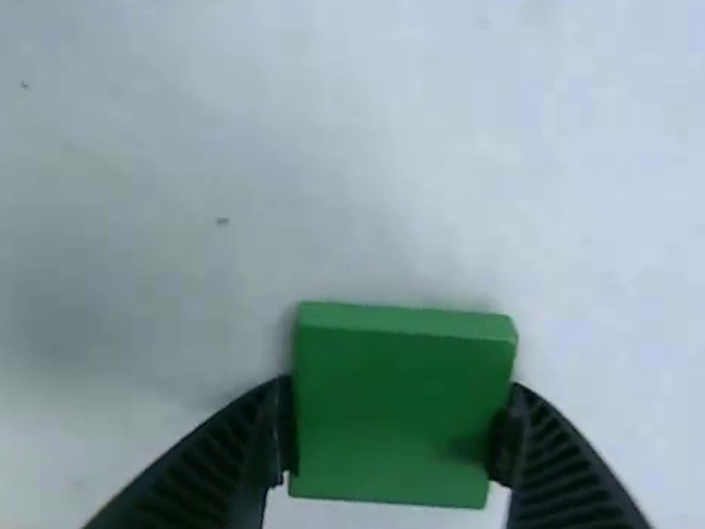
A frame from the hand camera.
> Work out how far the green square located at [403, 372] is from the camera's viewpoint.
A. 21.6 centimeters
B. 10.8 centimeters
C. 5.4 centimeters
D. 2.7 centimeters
B
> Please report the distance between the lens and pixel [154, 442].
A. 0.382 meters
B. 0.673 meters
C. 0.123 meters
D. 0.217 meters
C
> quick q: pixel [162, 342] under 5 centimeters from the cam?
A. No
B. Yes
A
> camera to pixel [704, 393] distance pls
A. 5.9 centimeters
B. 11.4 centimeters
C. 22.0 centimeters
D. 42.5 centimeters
B
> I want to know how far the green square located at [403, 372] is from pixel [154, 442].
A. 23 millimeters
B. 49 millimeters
B
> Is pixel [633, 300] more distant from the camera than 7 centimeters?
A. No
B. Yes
B
